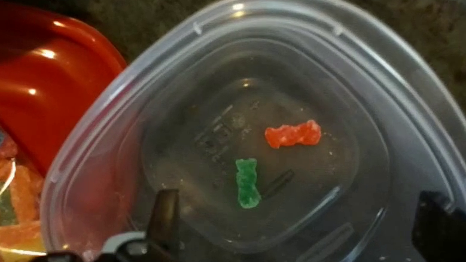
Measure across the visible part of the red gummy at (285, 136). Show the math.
True size ≈ 3.1 cm
Edge pixels: (265, 141), (321, 130)
Size in the image = √((321 - 265)² + (141 - 130)²) = 57 px
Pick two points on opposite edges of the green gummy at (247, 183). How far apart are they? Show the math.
True size ≈ 3.0 cm
Edge pixels: (244, 158), (250, 208)
Size in the image = √((250 - 244)² + (208 - 158)²) = 50 px
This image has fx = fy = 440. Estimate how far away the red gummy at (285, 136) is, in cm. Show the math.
Distance = focal length · true size / size in the image = 440 · 3.1 / 57 = 23.9 cm
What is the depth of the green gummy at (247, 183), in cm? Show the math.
Distance = focal length · true size / size in the image = 440 · 3.0 / 50 = 26.4 cm
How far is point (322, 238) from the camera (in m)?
0.256
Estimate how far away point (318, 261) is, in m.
0.251
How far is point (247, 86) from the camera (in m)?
0.238
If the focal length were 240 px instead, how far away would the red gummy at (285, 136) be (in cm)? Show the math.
Distance = focal length · true size / size in the image = 240 · 3.1 / 57 = 13.1 cm
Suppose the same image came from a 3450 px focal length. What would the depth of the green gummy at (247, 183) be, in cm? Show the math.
Distance = focal length · true size / size in the image = 3450 · 3.0 / 50 = 207.0 cm
